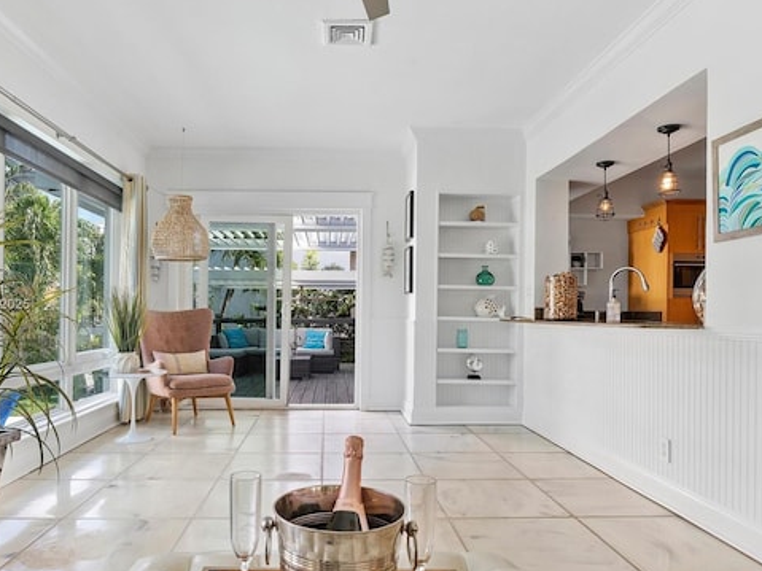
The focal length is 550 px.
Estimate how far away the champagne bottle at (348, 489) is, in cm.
94.4
